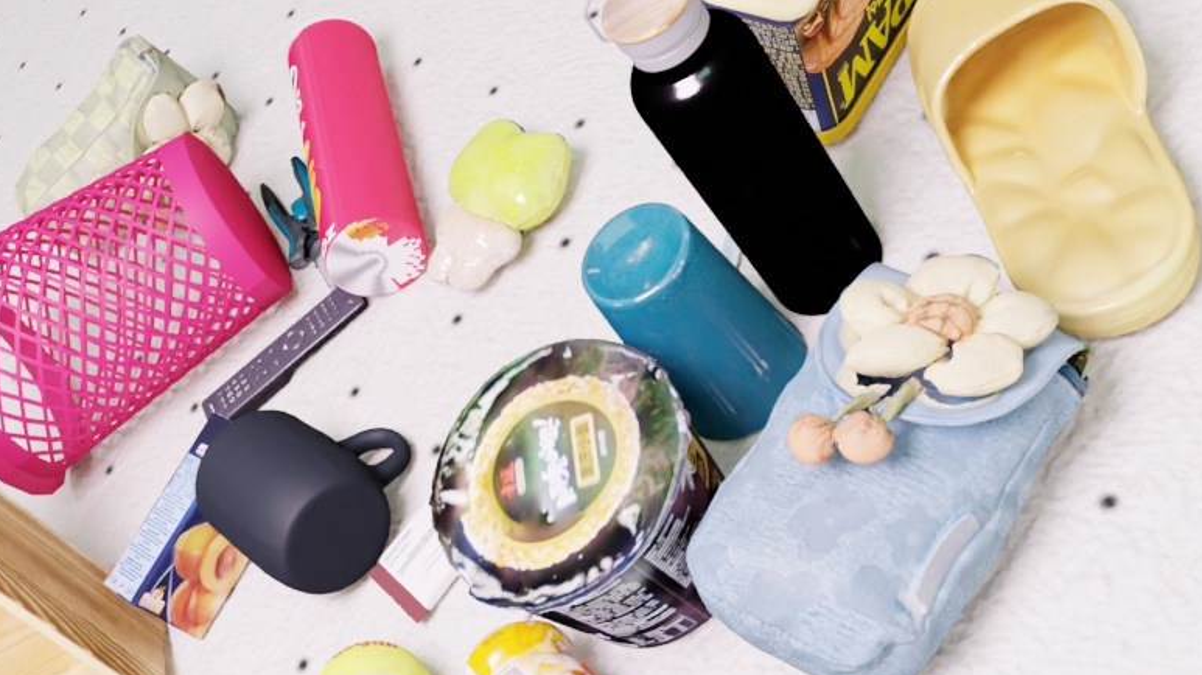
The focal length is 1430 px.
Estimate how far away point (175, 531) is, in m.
0.874
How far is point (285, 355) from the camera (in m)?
0.956
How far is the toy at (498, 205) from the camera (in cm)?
89.2
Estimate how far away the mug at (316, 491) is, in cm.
84.7
